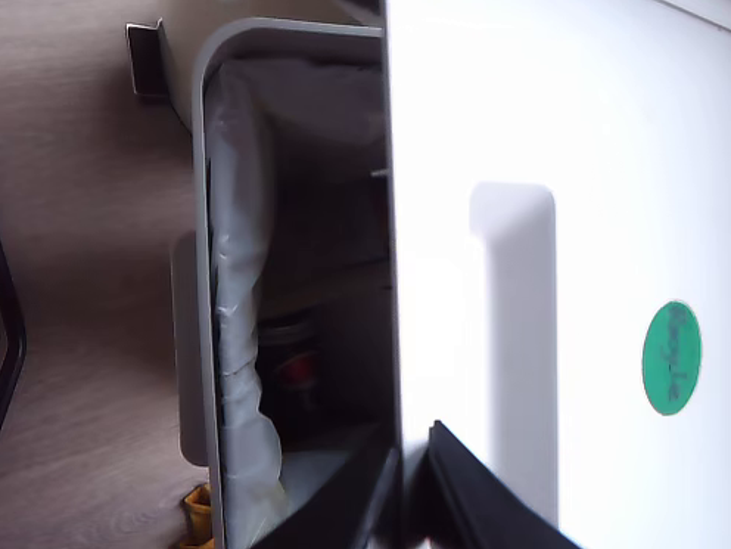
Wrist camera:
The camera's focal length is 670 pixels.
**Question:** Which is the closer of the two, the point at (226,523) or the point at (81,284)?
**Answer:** the point at (226,523)

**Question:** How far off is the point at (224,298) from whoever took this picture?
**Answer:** 10.0 inches

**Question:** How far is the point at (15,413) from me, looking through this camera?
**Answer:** 33.3 inches

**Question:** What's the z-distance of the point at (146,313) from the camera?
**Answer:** 35.1 inches

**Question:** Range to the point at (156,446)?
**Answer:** 35.4 inches

